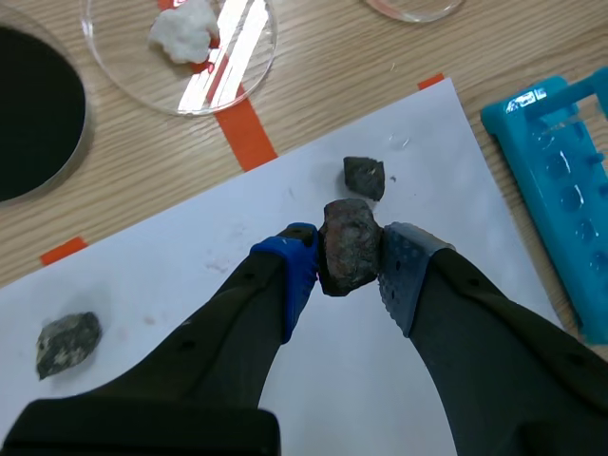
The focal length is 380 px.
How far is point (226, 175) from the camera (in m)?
0.189
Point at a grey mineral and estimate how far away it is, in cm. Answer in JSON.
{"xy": [66, 344], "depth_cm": 14.8}
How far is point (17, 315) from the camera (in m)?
0.162
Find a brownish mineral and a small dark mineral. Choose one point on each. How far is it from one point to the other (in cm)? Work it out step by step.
Brownish mineral: at (348, 256), depth ≈ 13.6 cm
Small dark mineral: at (363, 177), depth ≈ 18.8 cm
Gap in the image plane ≈ 3.9 cm
Depth gap = 18.8 - 13.6 = 5.2 cm
Straight-line distance = sqrt(gap in the image plane^2 + depth gap^2) = sqrt(3.9^2 + 5.2^2) = 6.5 cm
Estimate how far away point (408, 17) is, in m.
0.219
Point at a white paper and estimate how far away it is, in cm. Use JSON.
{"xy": [380, 380], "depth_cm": 20.1}
